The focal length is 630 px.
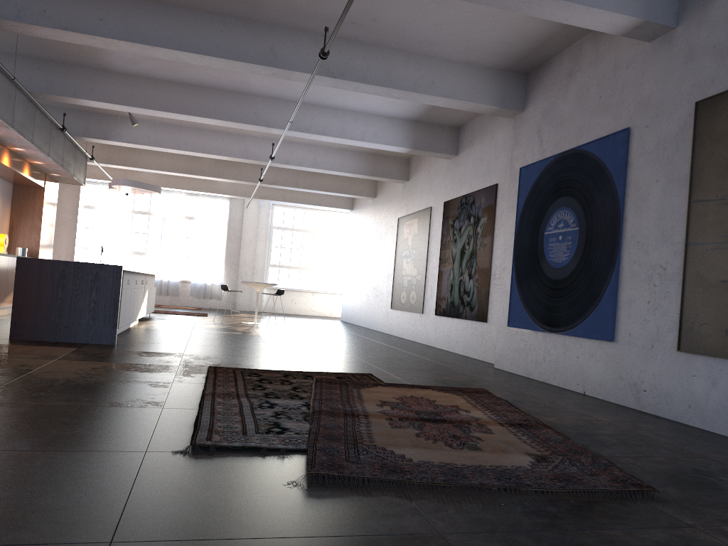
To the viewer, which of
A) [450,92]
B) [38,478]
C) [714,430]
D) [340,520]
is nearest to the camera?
[340,520]

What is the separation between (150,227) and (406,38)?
15394 millimetres

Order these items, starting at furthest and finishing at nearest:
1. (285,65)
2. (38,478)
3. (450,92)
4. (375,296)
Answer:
1. (375,296)
2. (450,92)
3. (285,65)
4. (38,478)

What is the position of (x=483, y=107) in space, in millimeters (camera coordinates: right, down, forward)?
(1239, -2391, 8407)

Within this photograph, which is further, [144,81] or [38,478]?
[144,81]

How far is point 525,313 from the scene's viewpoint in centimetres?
791

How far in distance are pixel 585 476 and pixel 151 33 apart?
21.9ft

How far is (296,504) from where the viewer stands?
246 cm

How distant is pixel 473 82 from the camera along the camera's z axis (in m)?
8.24

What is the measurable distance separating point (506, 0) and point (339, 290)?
1759 cm

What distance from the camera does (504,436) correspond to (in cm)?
393

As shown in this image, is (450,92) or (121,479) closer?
(121,479)

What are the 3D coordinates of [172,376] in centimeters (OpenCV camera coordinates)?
(-190, 78, 547)

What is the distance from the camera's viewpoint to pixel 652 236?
5.75 meters

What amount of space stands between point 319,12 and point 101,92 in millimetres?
4469

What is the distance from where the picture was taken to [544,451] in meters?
3.60

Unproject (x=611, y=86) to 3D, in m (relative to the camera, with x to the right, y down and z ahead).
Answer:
(2.30, -2.08, 6.55)

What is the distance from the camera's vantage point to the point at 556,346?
282 inches

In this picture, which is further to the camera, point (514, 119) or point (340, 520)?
point (514, 119)

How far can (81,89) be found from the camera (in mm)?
9583

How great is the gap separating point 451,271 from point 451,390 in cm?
542

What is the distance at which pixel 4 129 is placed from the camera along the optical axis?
863 centimetres

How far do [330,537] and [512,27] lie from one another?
6.37m
